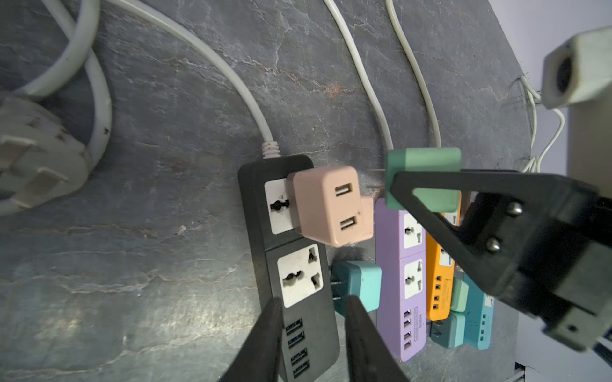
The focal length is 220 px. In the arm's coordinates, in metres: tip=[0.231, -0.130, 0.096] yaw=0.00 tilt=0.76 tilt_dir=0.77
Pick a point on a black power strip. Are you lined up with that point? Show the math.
Black power strip: pixel (252, 215)
Going straight down, the gripper lands at: (244, 262)
Offset right in the image ≈ -0.002 m
Offset up in the image ≈ 0.035 m
Image right, in the arm's axes = (cos(yaw), sin(yaw)) = (cos(0.00), sin(0.00)) = (1.000, 0.000)
Image up, in the arm's axes = (-sin(yaw), cos(yaw)) = (0.000, 1.000)
Move = offset right × image right + offset up × image up = -0.002 × (1.000, 0.000) + 0.035 × (0.000, 1.000) = (-0.002, 0.035) m
Goal = tip + move = (0.231, -0.130) + (-0.002, 0.035) = (0.229, -0.095) m
Distance to move = √((-0.002)² + 0.035²) = 0.035 m
Lined up (within 0.02 m)? 0.035 ≥ 0.02, so no
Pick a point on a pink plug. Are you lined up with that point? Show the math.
Pink plug: pixel (327, 204)
Going straight down, the gripper lands at: (244, 262)
Offset right in the image ≈ 0.018 m
Offset up in the image ≈ 0.043 m
Image right, in the arm's axes = (cos(yaw), sin(yaw)) = (cos(0.00), sin(0.00)) = (1.000, 0.000)
Image up, in the arm's axes = (-sin(yaw), cos(yaw)) = (0.000, 1.000)
Move = offset right × image right + offset up × image up = 0.018 × (1.000, 0.000) + 0.043 × (0.000, 1.000) = (0.018, 0.043) m
Goal = tip + move = (0.231, -0.130) + (0.018, 0.043) = (0.249, -0.087) m
Distance to move = √(0.018² + 0.043²) = 0.047 m
Lined up (within 0.02 m)? 0.047 ≥ 0.02, so no
